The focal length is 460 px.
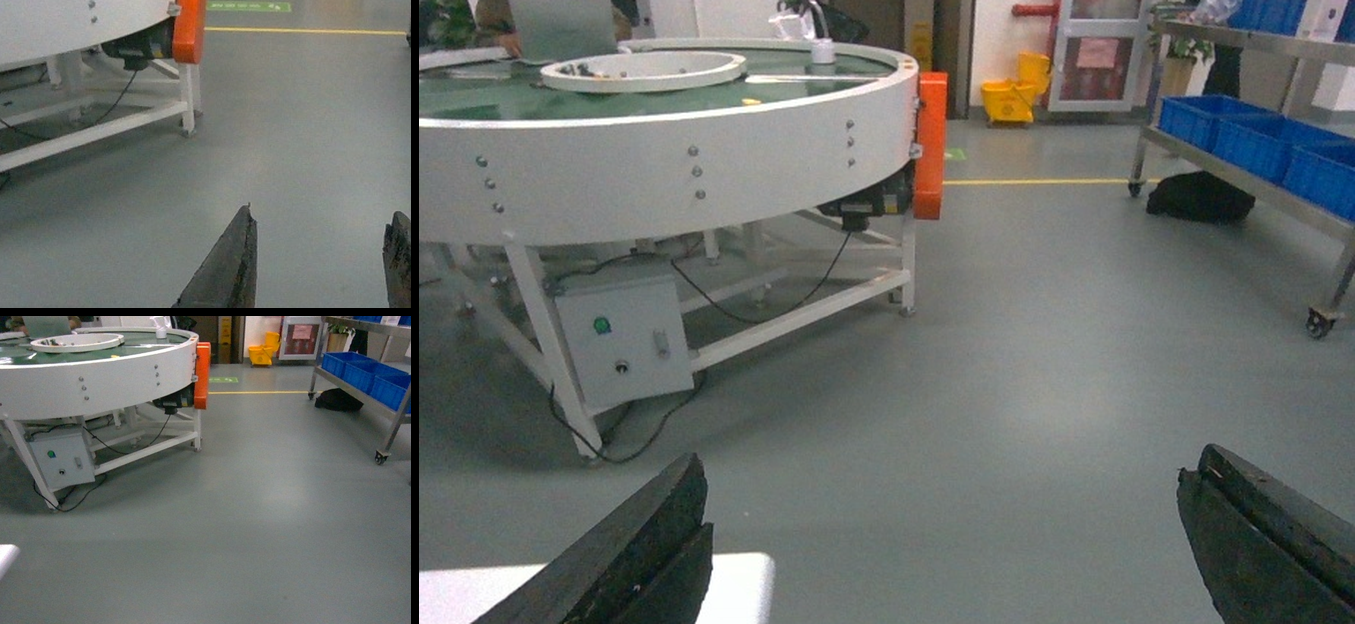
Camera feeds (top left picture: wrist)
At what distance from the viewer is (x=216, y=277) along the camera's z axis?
78 millimetres

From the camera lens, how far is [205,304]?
0.073m

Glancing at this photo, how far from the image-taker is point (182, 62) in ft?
5.948

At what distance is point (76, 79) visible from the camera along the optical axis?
88.24 inches

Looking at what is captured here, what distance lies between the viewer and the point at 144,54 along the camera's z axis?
6.002ft

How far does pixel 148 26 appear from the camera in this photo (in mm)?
1641

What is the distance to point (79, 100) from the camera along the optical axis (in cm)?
219.4

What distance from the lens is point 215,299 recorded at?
7.4 centimetres

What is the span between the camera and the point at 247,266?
8.3 cm
